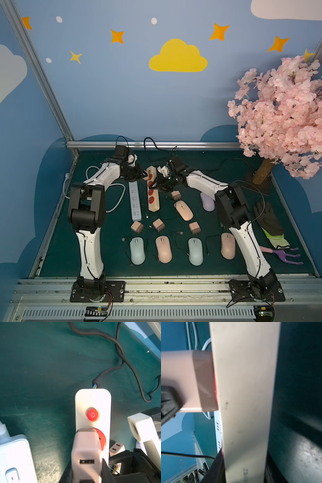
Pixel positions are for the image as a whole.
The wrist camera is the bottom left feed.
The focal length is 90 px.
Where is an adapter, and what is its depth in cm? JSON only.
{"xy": [86, 453], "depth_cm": 6.7}
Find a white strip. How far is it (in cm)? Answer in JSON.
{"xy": [5, 461], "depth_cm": 9.8}
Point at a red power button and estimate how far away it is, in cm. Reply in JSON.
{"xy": [92, 414], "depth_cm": 10.4}
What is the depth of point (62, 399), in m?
0.158
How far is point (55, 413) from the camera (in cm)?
15.2
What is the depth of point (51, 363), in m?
0.143
